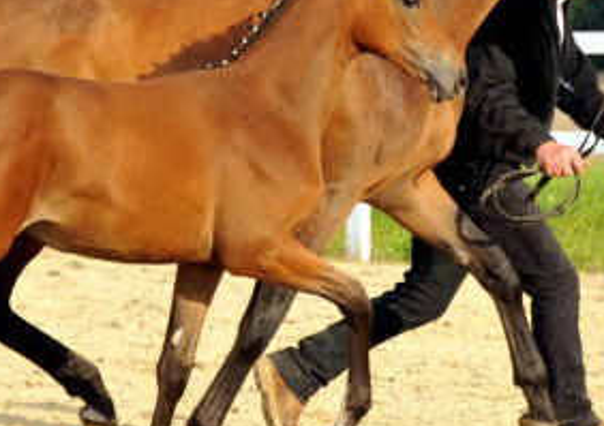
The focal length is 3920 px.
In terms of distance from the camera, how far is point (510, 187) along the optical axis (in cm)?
1306

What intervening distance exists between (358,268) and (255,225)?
11378 mm

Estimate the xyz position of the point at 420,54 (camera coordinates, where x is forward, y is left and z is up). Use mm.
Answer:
(11592, -351, 468)

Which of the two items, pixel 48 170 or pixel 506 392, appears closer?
pixel 48 170

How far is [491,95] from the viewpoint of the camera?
42.8 feet

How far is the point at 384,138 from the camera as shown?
12.4 metres

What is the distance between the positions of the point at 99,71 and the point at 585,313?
7.41 m

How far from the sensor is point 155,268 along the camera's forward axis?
23338 mm

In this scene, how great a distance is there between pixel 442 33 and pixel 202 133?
905 mm

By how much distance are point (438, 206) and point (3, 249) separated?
8.11 feet

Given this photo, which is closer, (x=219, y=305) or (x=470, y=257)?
(x=470, y=257)

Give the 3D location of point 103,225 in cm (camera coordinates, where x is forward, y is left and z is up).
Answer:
(1109, 56, -4)

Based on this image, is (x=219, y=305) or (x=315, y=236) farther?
(x=219, y=305)

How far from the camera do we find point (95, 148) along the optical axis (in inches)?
432

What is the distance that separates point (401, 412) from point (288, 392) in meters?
1.96

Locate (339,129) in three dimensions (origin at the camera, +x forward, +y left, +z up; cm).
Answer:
(1225, -12, 26)

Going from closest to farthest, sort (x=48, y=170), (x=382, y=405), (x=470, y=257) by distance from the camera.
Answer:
(x=48, y=170)
(x=470, y=257)
(x=382, y=405)

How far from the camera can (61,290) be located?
21297 mm

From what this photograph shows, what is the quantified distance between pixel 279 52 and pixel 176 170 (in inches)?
28.4

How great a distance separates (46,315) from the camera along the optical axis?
1961 cm

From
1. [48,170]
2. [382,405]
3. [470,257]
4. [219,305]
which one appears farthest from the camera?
[219,305]

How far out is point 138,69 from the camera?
12.5 m

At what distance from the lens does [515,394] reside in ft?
51.6
